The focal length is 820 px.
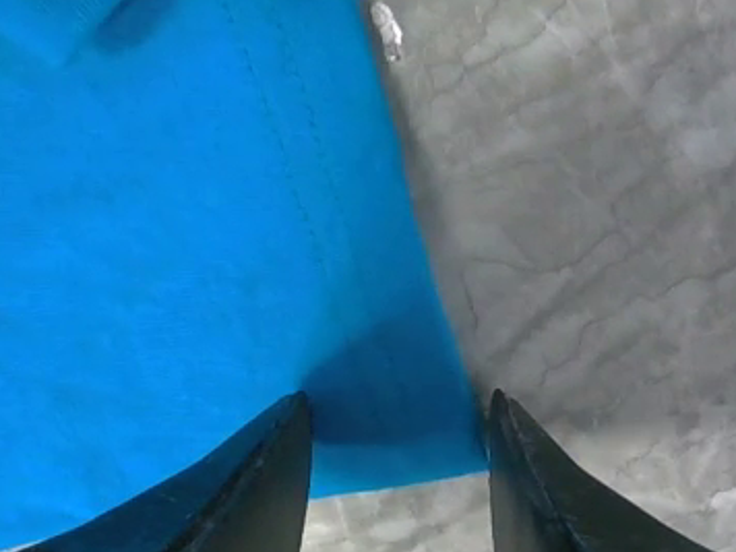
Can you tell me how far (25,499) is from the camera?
0.548ft

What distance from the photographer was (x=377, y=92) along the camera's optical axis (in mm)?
129

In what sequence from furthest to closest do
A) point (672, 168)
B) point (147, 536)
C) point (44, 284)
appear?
1. point (44, 284)
2. point (672, 168)
3. point (147, 536)

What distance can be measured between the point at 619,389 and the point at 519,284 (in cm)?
2.8

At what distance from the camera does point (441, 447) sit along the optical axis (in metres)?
0.152

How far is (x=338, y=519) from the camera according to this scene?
164 mm

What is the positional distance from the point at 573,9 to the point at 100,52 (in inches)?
2.91

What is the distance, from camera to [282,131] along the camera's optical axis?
134 mm

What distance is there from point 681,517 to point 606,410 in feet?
0.096

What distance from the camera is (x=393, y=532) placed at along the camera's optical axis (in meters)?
0.163

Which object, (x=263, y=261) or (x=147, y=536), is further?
(x=263, y=261)

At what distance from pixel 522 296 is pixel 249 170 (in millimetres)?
51

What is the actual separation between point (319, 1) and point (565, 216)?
0.169ft

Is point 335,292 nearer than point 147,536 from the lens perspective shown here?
No

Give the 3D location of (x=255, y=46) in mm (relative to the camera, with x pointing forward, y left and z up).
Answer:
(129, 17, 36)

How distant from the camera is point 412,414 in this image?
0.150 m

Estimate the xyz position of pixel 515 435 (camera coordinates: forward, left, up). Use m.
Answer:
(0.120, -0.022, -0.024)

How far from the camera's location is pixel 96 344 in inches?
6.02

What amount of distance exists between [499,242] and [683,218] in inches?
1.20

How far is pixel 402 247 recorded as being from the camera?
13.8cm

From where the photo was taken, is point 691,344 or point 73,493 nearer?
point 691,344

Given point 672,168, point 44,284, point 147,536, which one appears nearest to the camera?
point 147,536

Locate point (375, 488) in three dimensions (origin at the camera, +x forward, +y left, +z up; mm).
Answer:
(158, -1, -42)
